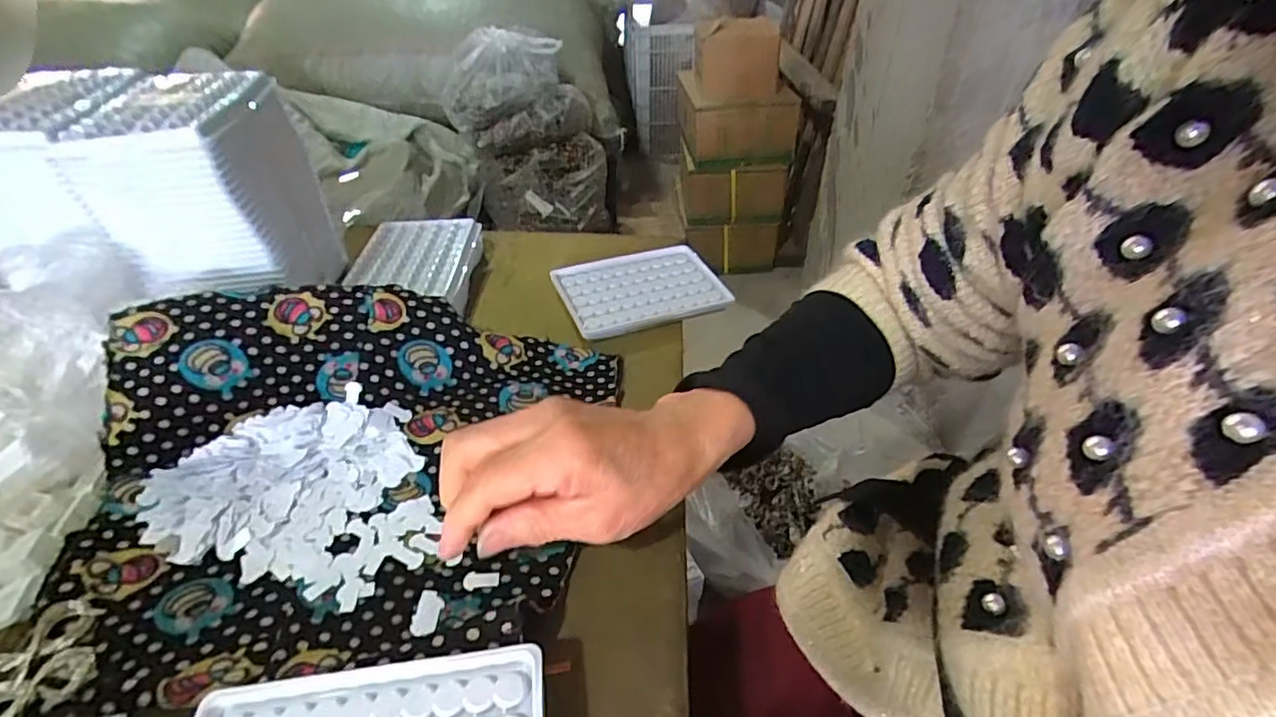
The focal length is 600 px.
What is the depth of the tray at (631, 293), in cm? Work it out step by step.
Opposite edges: (566, 309), (716, 276)
Physical span ≈ 13.0 cm
Span in pixels = √((716 − 566)² + (309 − 276)²) = 154 px
Depth = focal length × physical span ÷ span in pixels = 600 × 13.0 ÷ 154 = 50.6 cm
